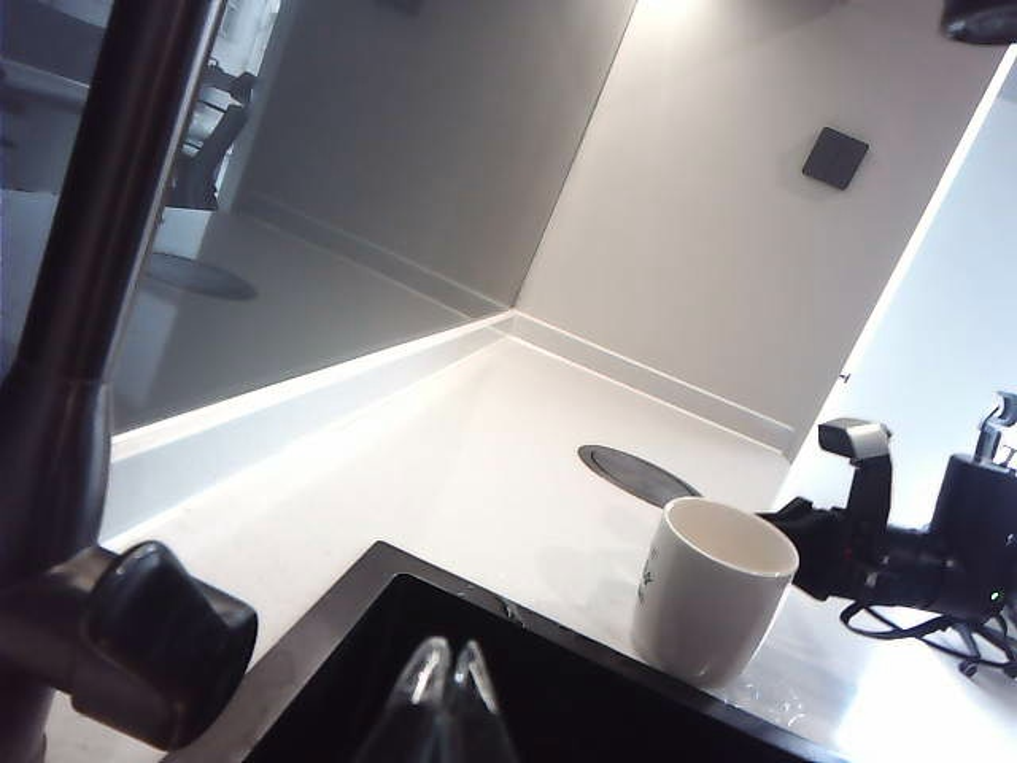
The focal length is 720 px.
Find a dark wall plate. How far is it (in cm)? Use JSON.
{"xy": [833, 158], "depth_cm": 121.7}
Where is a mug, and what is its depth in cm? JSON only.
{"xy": [715, 595], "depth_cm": 44.3}
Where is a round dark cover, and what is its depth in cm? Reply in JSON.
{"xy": [636, 474], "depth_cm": 83.8}
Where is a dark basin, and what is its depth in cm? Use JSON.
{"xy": [525, 684], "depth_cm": 44.3}
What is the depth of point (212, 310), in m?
0.437
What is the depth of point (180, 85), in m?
0.189
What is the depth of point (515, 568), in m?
0.516
